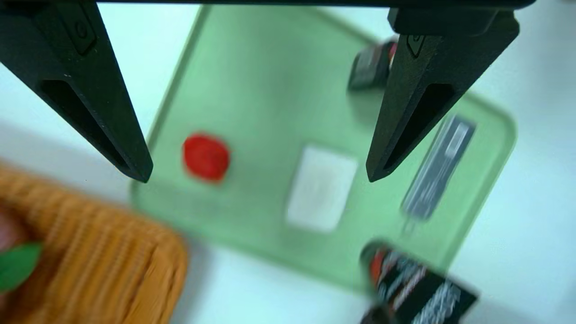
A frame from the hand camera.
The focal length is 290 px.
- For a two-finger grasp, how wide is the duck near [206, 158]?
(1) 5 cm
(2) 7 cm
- 1
